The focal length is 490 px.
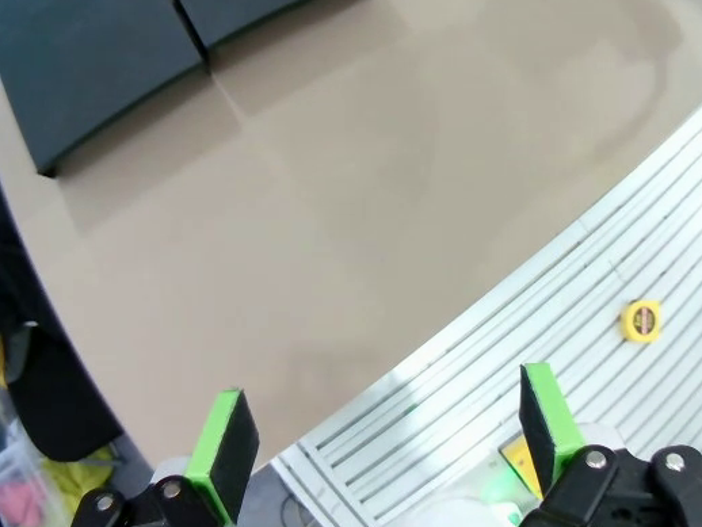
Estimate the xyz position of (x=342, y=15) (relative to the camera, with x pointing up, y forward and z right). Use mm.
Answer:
(293, 534, -13)

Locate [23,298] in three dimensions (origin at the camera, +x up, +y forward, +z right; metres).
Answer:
(-0.077, 0.858, -0.675)

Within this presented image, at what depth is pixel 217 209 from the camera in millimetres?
498

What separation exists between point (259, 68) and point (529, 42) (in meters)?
0.33

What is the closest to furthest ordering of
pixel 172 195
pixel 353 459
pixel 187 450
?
pixel 187 450, pixel 172 195, pixel 353 459

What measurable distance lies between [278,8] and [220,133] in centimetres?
14.8

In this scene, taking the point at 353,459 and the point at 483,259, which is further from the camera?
the point at 353,459

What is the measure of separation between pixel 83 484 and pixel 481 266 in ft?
4.37

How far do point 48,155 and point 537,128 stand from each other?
537mm

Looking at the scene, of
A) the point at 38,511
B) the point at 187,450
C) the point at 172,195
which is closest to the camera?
the point at 187,450

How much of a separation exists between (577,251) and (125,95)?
0.60 m

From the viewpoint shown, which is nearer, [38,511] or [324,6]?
[324,6]

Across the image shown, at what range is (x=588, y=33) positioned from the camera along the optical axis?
536 millimetres

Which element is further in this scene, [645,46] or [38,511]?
[38,511]

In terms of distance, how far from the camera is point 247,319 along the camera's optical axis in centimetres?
48.2

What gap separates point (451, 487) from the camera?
58.9cm

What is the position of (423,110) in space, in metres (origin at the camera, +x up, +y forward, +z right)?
(0.167, 0.516, 0.078)

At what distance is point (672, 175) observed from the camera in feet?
2.14

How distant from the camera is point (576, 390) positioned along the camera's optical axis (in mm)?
608

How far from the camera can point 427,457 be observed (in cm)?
59.7

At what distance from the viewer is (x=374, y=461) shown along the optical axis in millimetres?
597

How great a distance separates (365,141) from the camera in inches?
20.10

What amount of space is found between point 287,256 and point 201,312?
0.10 metres
